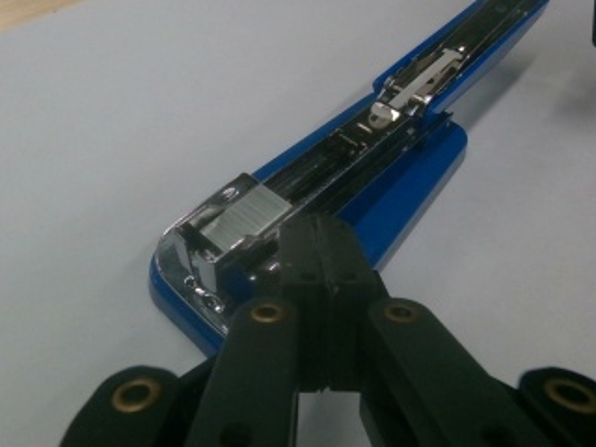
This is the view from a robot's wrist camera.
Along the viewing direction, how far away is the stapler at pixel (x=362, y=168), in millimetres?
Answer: approx. 133 mm
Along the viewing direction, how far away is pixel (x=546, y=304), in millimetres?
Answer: approx. 137 mm
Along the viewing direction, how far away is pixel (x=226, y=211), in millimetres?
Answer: approx. 106 mm
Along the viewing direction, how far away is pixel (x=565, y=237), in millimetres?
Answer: approx. 154 mm
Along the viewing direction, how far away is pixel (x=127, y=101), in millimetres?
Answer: approx. 186 mm
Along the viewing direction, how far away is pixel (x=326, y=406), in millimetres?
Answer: approx. 113 mm
